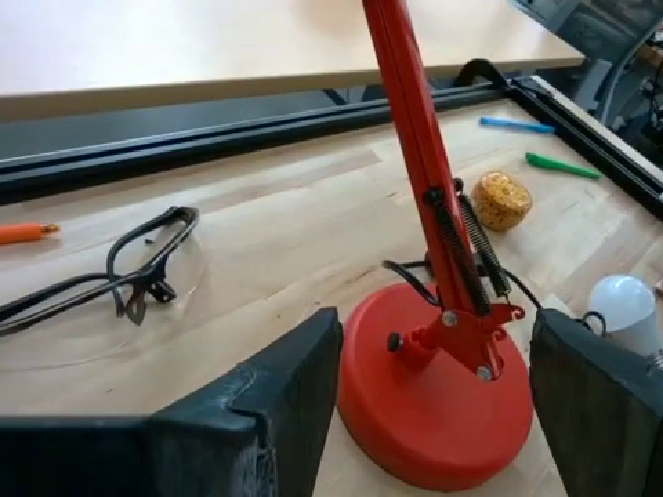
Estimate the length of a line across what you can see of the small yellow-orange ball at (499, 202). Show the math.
Physical size ≈ 6.3 cm
Edges: (475, 183), (521, 220)
Size in the image = √((521 − 475)² + (220 − 183)²) = 59 px
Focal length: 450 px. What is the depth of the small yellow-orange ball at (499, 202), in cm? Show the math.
Distance = focal length × physical size / size in the image = 450 × 6.3 / 59 = 48.1 cm
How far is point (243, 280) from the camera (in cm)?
33.4
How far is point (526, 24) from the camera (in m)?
1.252
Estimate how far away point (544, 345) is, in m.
0.091
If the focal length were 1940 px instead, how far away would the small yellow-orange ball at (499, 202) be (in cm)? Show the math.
Distance = focal length × physical size / size in the image = 1940 × 6.3 / 59 = 207.2 cm
